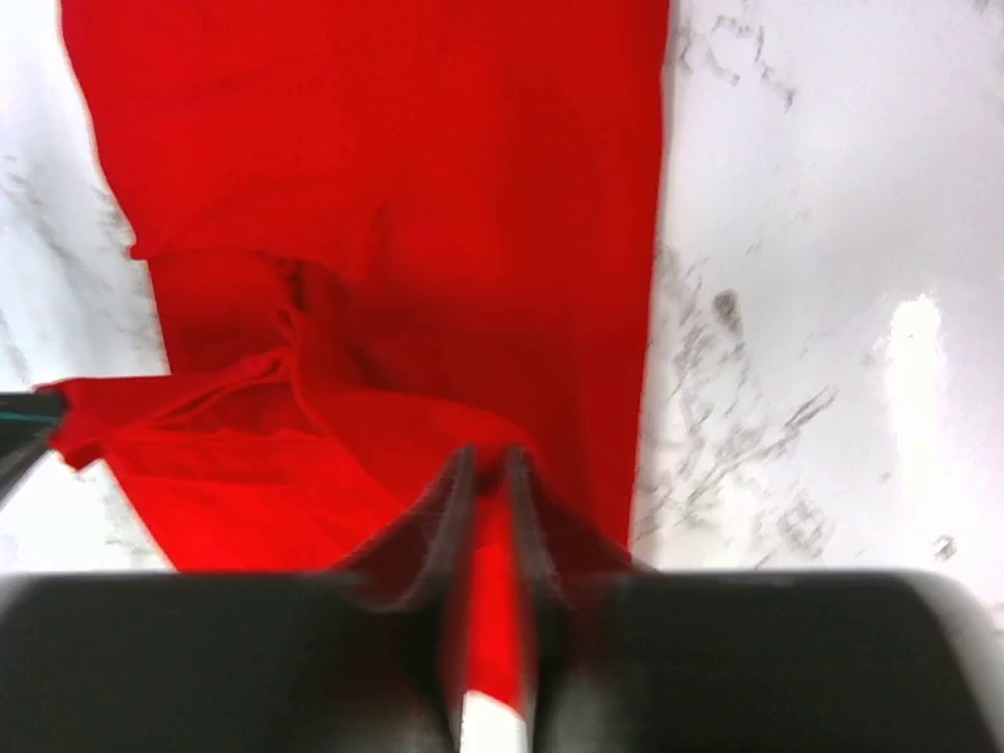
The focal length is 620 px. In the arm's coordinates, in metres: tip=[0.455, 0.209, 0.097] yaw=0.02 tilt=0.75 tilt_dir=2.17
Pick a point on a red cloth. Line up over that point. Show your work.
Red cloth: pixel (388, 203)
Where the gripper would land: (591, 388)
Error right in the picture ≈ -0.079 m
Error up in the picture ≈ 0.063 m
Picture right, in the arm's axes = (cos(yaw), sin(yaw)) = (cos(0.02), sin(0.02)) = (1.000, 0.020)
Picture up, in the arm's axes = (-sin(yaw), cos(yaw)) = (-0.020, 1.000)
Move = error right × picture right + error up × picture up = -0.079 × (1.000, 0.020) + 0.063 × (-0.020, 1.000) = (-0.080, 0.061) m
New position = tip + move = (0.455, 0.209) + (-0.080, 0.061) = (0.375, 0.270) m
Distance to move = √((-0.080)² + 0.061²) = 0.101 m
Already lined up (within 0.02 m)? 0.101 ≥ 0.02, so no
